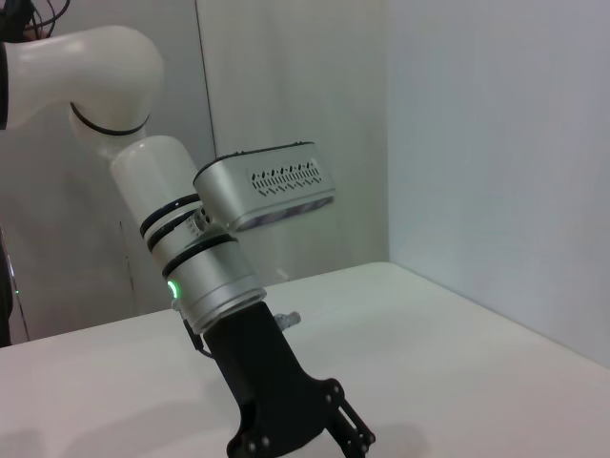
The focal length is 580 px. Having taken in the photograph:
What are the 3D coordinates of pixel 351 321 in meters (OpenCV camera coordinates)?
(0.047, 0.106, 0.678)

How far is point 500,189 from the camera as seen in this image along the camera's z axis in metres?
0.635

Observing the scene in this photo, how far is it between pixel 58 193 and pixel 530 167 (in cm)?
129.9

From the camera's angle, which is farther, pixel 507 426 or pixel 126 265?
pixel 126 265

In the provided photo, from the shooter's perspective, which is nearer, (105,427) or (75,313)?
(105,427)

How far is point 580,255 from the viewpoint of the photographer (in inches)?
21.88

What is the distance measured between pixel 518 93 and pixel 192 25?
1225 mm

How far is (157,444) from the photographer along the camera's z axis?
476mm

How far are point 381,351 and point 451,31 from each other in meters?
0.368

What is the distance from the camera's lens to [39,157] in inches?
58.88

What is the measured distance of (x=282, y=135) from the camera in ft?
4.586

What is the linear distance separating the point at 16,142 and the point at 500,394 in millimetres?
1360

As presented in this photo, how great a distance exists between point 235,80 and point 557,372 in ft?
4.040

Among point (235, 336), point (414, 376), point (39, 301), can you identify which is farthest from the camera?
point (39, 301)

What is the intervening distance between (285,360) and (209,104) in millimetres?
1450

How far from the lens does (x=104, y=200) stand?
159.1 centimetres

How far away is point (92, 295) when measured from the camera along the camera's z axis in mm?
1654

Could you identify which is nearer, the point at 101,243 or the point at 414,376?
the point at 414,376

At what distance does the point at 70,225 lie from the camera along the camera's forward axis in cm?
157.1

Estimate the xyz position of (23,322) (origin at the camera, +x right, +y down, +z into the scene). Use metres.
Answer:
(-0.790, 0.253, 1.599)

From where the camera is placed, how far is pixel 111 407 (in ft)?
1.744

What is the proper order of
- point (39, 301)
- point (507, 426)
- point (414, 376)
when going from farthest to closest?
point (39, 301) > point (414, 376) > point (507, 426)

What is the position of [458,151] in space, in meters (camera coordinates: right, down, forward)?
(0.175, -0.094, 0.686)
